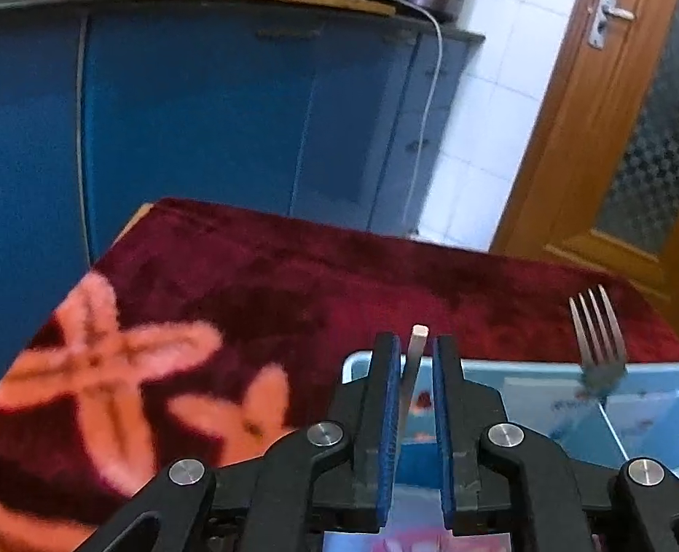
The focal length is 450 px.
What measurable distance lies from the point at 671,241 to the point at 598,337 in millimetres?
1338

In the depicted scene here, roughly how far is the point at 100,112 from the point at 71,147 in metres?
0.06

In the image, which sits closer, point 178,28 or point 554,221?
point 178,28

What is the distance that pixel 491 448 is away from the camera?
75 millimetres

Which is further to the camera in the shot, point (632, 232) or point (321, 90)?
point (632, 232)

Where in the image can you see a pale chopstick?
(414, 372)

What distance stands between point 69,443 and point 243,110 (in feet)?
2.03

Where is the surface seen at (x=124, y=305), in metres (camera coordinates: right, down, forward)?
(-0.157, 0.025, 0.303)

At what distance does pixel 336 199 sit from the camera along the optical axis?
111.3cm

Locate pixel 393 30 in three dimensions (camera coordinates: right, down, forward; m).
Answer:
(0.106, -0.557, 0.913)

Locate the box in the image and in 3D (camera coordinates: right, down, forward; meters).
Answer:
[648,372], at (0.152, 0.054, 0.184)

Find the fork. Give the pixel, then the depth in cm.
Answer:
[597,335], 17.7 cm

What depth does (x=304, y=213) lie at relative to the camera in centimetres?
102.7

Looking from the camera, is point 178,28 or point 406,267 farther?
point 178,28

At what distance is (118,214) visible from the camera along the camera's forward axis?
60.7cm

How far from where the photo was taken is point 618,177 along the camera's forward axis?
1.15m

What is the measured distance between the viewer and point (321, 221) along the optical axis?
1106 millimetres

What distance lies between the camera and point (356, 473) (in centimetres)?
7.6

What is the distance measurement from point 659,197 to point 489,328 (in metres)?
1.16

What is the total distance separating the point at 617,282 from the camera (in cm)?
46.3
